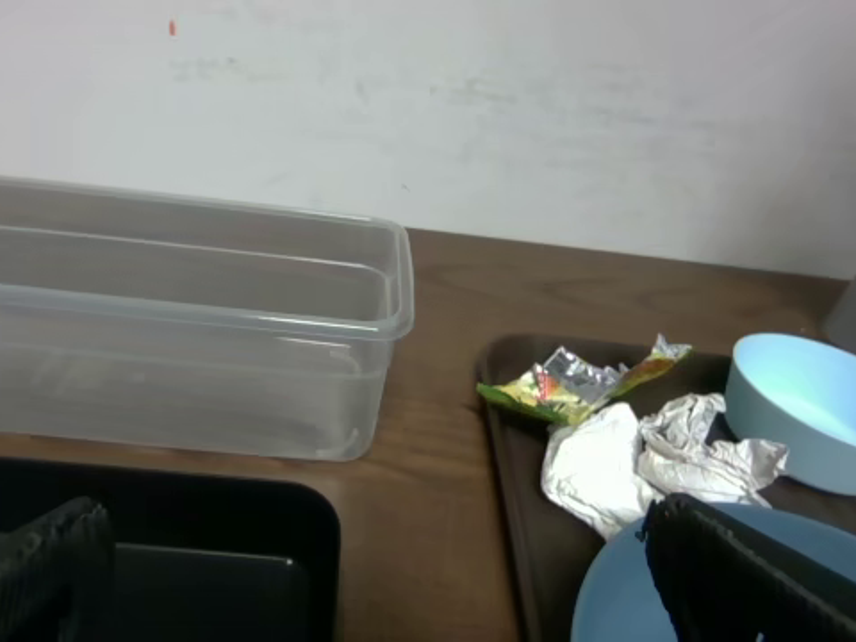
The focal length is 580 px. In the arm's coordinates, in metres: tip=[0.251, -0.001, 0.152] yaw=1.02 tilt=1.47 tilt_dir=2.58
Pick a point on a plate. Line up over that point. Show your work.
Plate: pixel (619, 614)
Going straight down, the gripper lands: below the image
Gap right in the image ≈ 0.121 m
Gap up in the image ≈ 0.074 m
Image right, in the arm's axes = (cos(yaw), sin(yaw)) = (cos(1.02), sin(1.02)) = (0.523, 0.852)
Image up, in the arm's axes = (-sin(yaw), cos(yaw)) = (-0.852, 0.523)
Move = gap right × image right + gap up × image up = 0.121 × (0.523, 0.852) + 0.074 × (-0.852, 0.523) = (0.000, 0.142) m
New position = tip + move = (0.251, -0.001) + (0.000, 0.142) = (0.251, 0.141) m
Length of the move = √(0.000² + 0.142²) = 0.142 m
Lined up to begin with (within 0.02 m)? 0.142 ≥ 0.02, so no
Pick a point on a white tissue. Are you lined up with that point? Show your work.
White tissue: pixel (619, 460)
Going straight down, the gripper lands: below the image
Gap right in the image ≈ 0.153 m
Gap up in the image ≈ 0.164 m
Image right, in the arm's axes = (cos(yaw), sin(yaw)) = (cos(1.02), sin(1.02)) = (0.523, 0.852)
Image up, in the arm's axes = (-sin(yaw), cos(yaw)) = (-0.852, 0.523)
Move = gap right × image right + gap up × image up = 0.153 × (0.523, 0.852) + 0.164 × (-0.852, 0.523) = (-0.060, 0.216) m
New position = tip + move = (0.251, -0.001) + (-0.060, 0.216) = (0.191, 0.215) m
Length of the move = √((-0.060)² + 0.216²) = 0.224 m
Lined up (within 0.02 m)? 0.224 ≥ 0.02, so no
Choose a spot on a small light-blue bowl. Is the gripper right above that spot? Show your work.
Small light-blue bowl: pixel (814, 400)
Going straight down, the gripper lands: below the image
Gap right in the image ≈ 0.329 m
Gap up in the image ≈ 0.249 m
Image right, in the arm's axes = (cos(yaw), sin(yaw)) = (cos(1.02), sin(1.02)) = (0.523, 0.852)
Image up, in the arm's axes = (-sin(yaw), cos(yaw)) = (-0.852, 0.523)
Move = gap right × image right + gap up × image up = 0.329 × (0.523, 0.852) + 0.249 × (-0.852, 0.523) = (-0.040, 0.411) m
New position = tip + move = (0.251, -0.001) + (-0.040, 0.411) = (0.211, 0.410) m
Length of the move = √((-0.040)² + 0.411²) = 0.413 m
Lined up (within 0.02 m)? 0.413 ≥ 0.02, so no
